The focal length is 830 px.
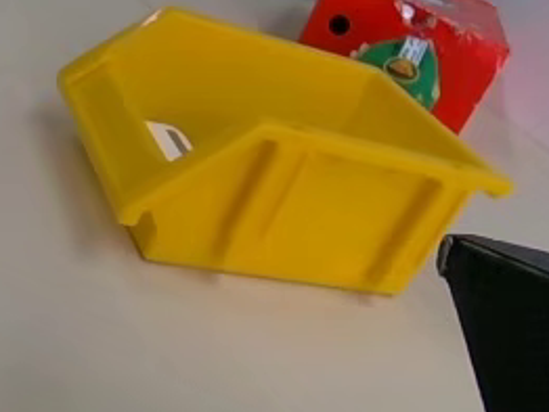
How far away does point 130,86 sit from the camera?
421 millimetres

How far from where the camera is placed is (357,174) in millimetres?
367

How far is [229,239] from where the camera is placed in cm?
36.3

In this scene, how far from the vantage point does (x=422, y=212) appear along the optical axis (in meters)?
0.399

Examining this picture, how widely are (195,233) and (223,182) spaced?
0.092 ft

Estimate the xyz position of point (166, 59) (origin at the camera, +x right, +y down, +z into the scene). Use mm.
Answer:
(-55, -75, 423)

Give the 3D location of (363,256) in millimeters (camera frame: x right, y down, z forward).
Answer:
(40, 24, 407)

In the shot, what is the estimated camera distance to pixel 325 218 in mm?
378

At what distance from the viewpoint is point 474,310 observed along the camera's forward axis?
4.01 inches

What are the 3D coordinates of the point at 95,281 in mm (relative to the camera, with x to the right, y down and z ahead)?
(-73, 31, 334)

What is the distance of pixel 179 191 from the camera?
0.336 m

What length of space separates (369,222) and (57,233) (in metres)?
0.141

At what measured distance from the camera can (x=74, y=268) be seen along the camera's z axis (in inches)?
13.15

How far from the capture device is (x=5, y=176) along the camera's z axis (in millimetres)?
369

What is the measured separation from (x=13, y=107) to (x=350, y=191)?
0.188m
